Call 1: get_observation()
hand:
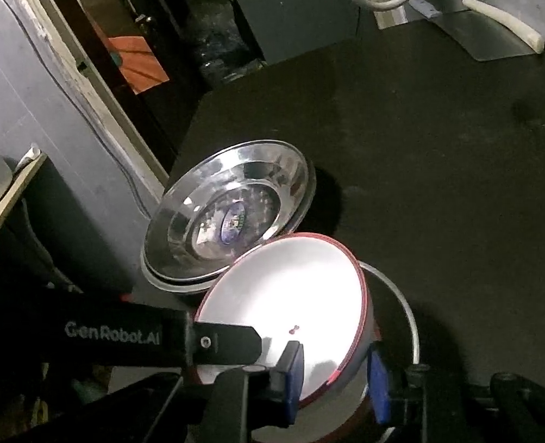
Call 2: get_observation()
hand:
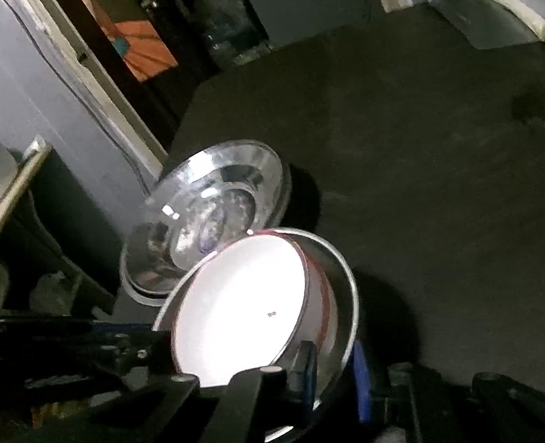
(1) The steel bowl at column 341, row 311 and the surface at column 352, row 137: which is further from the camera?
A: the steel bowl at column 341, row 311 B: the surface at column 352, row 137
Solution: B
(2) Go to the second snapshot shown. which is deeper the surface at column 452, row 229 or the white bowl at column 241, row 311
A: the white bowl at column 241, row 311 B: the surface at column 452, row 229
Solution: B
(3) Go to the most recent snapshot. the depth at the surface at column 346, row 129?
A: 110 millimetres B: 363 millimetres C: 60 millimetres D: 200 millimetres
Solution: B
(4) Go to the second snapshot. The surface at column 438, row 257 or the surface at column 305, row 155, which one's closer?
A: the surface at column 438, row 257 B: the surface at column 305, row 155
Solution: A
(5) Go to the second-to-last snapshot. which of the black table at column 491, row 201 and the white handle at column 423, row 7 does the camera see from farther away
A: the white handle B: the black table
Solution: A
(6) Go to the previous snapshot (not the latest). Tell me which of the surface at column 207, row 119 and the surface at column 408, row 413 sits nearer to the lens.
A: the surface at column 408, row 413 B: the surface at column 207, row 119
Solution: A
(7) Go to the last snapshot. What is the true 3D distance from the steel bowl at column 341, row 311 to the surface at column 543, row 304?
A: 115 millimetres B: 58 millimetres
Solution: A
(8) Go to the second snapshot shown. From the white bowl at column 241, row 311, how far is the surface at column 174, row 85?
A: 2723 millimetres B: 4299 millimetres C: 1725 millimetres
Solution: C
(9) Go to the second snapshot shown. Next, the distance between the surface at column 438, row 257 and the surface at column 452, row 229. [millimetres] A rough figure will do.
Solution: 23 millimetres
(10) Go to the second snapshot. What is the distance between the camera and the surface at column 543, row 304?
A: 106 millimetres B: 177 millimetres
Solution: B
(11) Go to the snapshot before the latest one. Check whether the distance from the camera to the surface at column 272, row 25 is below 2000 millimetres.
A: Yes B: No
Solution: A
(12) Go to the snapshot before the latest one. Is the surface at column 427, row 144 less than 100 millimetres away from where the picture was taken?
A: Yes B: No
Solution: B
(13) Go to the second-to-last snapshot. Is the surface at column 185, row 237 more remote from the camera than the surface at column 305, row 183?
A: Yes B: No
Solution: A
